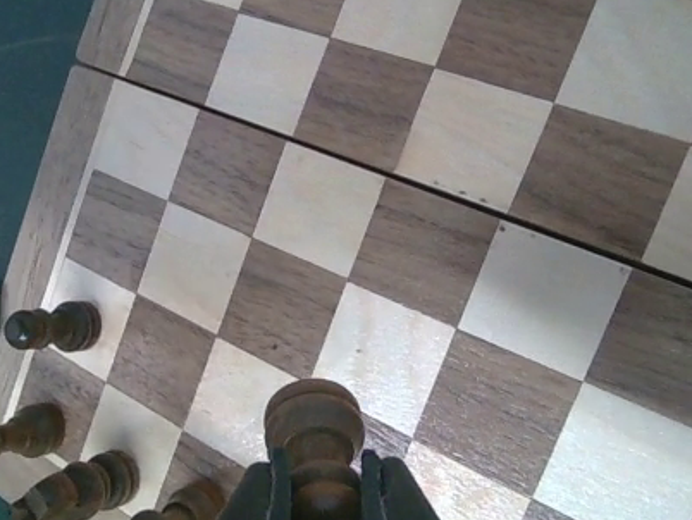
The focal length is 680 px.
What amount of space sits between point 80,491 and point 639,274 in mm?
150

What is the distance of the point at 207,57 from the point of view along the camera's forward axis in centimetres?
19.5

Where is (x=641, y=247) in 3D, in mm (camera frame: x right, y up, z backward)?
(65, 3, -153)

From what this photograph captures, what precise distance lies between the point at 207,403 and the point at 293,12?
0.369 ft

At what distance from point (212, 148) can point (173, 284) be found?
0.04m

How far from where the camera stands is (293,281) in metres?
0.18

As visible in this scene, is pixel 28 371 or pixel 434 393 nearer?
pixel 434 393

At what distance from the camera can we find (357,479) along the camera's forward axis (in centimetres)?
9.0

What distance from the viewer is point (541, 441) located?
0.520 feet

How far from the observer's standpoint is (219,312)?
19.0cm

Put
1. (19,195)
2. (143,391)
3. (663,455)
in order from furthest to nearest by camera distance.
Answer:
1. (19,195)
2. (143,391)
3. (663,455)

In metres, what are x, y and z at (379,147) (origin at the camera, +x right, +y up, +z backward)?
(0.008, 0.029, -0.175)

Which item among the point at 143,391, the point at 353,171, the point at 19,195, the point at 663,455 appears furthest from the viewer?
the point at 19,195

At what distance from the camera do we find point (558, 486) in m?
0.16

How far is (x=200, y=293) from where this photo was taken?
192 mm

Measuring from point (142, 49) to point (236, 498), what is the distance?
0.540 ft

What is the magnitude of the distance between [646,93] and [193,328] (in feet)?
0.43

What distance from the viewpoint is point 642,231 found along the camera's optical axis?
6.02 inches

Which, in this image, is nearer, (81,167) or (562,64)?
(562,64)

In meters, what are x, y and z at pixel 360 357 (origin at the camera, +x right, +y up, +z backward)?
(0.004, -0.025, -0.175)

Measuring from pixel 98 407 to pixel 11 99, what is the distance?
0.435 feet

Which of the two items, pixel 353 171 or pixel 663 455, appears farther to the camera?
pixel 353 171

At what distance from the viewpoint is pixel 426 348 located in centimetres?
16.9
